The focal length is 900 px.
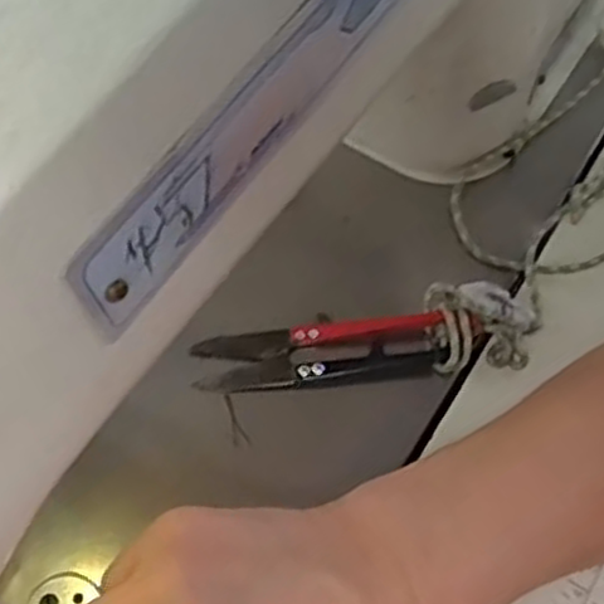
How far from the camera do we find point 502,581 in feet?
0.889

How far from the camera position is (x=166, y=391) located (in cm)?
33.4

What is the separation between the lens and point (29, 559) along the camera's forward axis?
30.9cm

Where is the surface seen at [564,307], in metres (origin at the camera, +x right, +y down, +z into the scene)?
(0.101, 0.002, 0.346)

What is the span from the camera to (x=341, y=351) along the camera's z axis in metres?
0.336

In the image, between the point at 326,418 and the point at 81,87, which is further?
the point at 326,418

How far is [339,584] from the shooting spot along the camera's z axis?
261mm

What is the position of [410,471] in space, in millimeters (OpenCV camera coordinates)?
(35, 55, 290)

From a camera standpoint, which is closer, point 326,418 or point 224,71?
point 224,71

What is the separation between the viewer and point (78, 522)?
1.040ft

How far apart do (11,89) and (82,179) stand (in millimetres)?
15

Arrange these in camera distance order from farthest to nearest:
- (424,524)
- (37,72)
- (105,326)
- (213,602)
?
(424,524), (213,602), (105,326), (37,72)

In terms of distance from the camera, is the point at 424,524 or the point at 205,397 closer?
the point at 424,524

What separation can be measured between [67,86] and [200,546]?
0.554 feet

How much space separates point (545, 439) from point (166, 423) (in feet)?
0.442

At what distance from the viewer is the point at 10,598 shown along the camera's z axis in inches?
11.94

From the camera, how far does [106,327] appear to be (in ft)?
0.479

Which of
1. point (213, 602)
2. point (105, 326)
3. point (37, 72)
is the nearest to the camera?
point (37, 72)

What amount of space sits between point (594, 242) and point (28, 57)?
0.952ft

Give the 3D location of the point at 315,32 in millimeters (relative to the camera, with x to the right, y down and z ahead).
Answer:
(2, -46, 158)

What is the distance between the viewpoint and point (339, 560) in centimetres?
26.8

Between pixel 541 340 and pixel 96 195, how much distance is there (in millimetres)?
244

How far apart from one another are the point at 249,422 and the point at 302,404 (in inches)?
0.80
